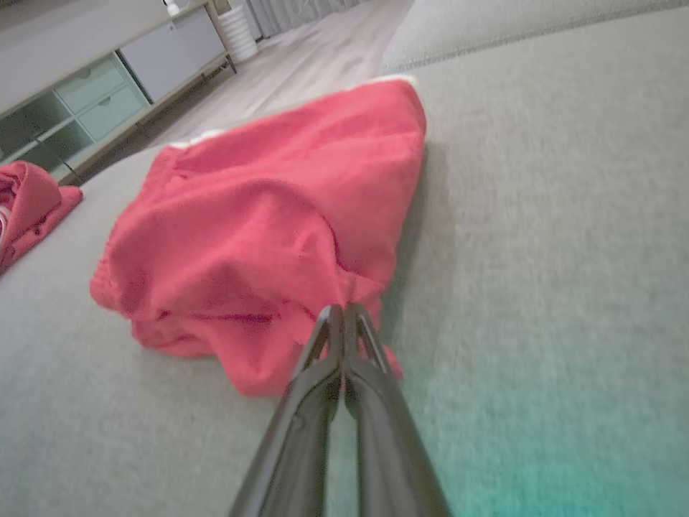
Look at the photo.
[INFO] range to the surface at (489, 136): 19.3 centimetres.
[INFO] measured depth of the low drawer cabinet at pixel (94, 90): 186.8 centimetres.
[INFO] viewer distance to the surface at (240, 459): 12.2 centimetres.
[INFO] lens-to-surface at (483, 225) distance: 15.1 centimetres.
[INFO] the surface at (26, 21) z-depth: 183.8 centimetres.
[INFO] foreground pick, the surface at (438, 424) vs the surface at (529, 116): The surface at (438, 424).
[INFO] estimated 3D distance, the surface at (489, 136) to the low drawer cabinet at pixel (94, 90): 232.6 centimetres.
